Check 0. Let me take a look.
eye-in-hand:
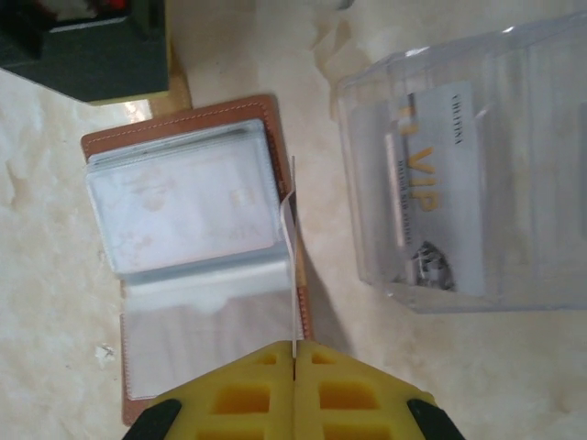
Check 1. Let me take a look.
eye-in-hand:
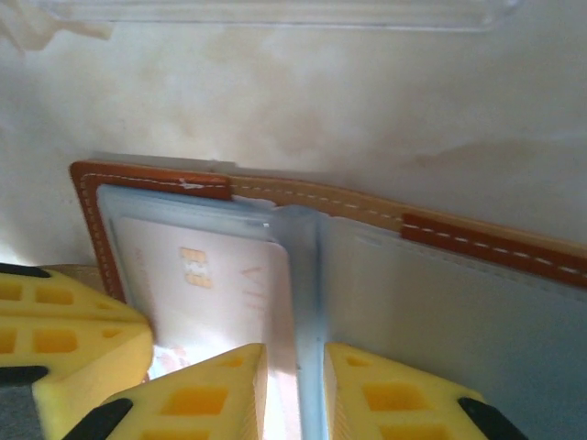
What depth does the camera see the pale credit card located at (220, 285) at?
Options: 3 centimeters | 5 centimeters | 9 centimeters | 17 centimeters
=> 9 centimeters
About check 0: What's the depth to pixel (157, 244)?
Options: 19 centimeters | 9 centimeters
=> 19 centimeters
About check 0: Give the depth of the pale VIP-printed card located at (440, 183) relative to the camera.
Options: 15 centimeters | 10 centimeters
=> 15 centimeters
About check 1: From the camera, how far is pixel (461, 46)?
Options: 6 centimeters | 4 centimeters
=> 6 centimeters
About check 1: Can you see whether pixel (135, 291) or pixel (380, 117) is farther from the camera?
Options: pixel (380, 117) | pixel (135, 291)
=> pixel (135, 291)
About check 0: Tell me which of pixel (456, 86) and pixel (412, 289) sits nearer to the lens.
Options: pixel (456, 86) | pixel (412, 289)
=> pixel (456, 86)
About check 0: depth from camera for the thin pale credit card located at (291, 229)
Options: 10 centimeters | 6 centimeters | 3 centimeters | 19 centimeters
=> 19 centimeters
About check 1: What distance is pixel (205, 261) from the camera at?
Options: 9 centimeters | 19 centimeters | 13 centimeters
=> 9 centimeters
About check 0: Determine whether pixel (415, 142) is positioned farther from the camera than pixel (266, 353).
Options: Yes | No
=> Yes
